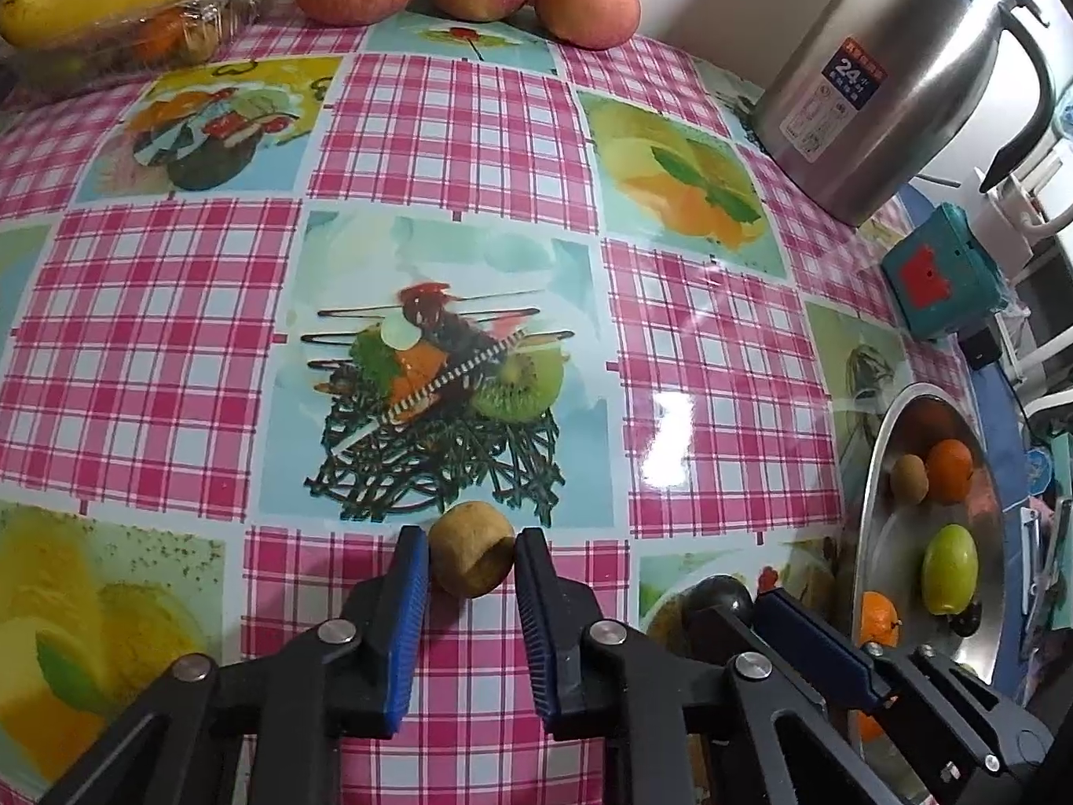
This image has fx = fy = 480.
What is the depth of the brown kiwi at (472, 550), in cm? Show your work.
Physical span ~ 2.6 cm
Opposite edges: (469, 501), (476, 597)
Span in pixels = sqrt((476 - 469)**2 + (597 - 501)**2) = 96 px
Depth = focal length * physical span / span in pixels = 480 * 2.6 / 96 = 13.0 cm
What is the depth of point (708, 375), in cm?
17.8
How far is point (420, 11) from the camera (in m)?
0.242
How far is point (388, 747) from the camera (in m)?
0.118
